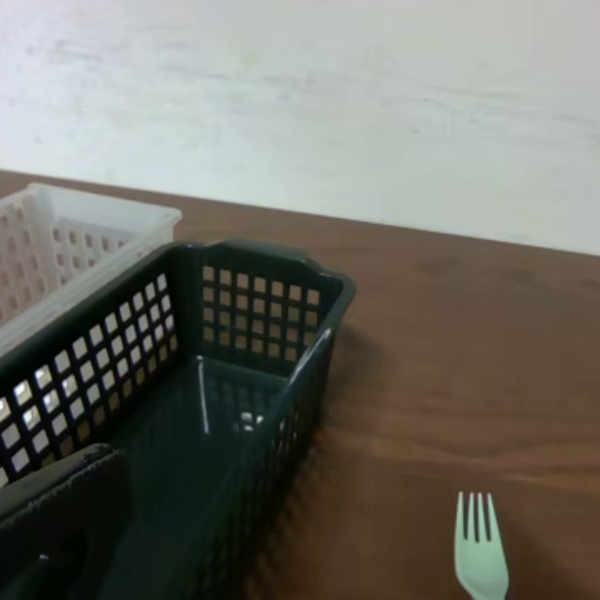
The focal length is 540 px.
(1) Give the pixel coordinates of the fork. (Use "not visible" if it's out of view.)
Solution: (x=480, y=547)
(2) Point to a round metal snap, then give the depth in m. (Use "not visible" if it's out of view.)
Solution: not visible
